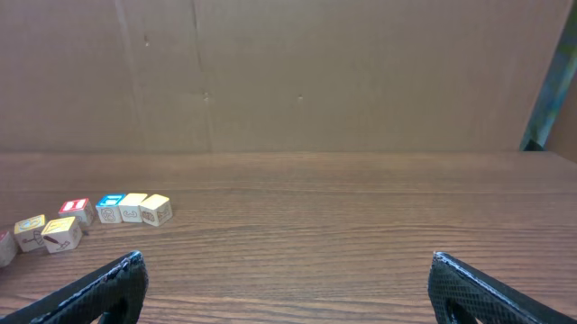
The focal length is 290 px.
What's the forward offset of the pale block @ (155, 207) from the fingertips along the tool axis? (in cm)
=> 26.2 centimetres
How much do the fingers need to go left or right to get in line with the pale block @ (155, 207)? (in cm)
=> Left 17.9 centimetres
What's the spacing between the jaw tips and the wooden block @ (29, 228)? (in cm)
=> 41.6 centimetres
